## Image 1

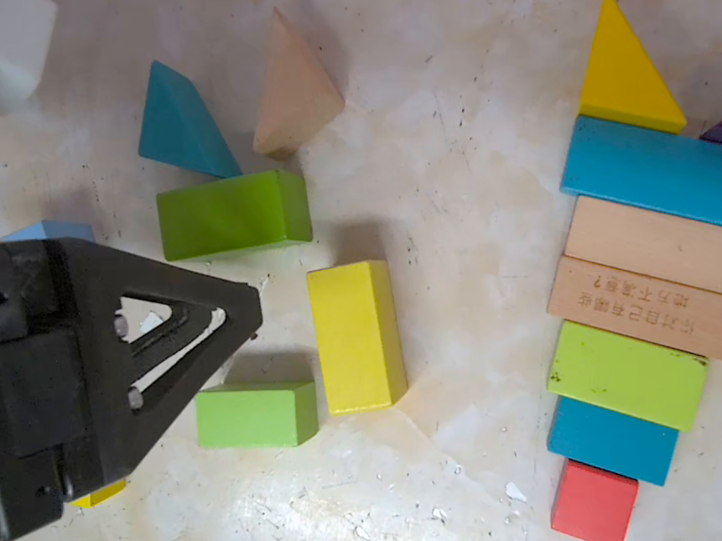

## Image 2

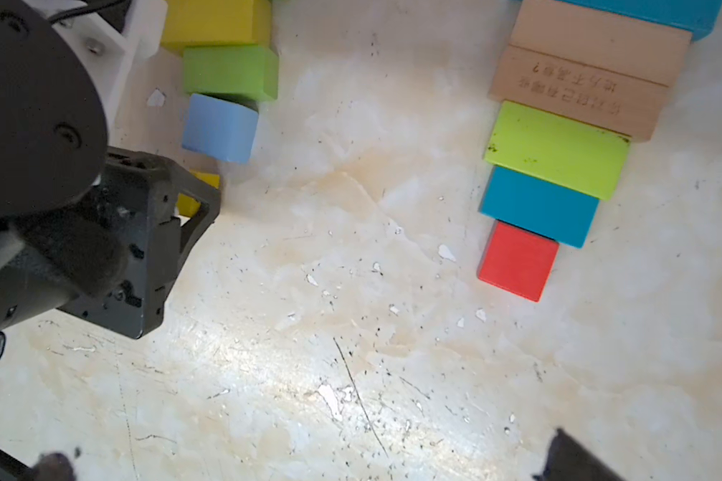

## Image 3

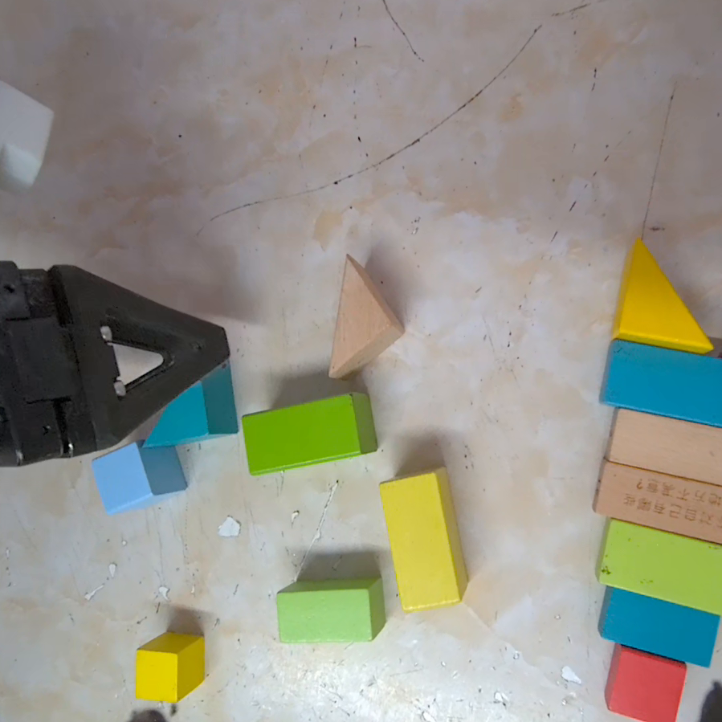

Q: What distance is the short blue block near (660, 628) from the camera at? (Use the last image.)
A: The photo places the short blue block near (660, 628) at a depth of 10.1 inches.
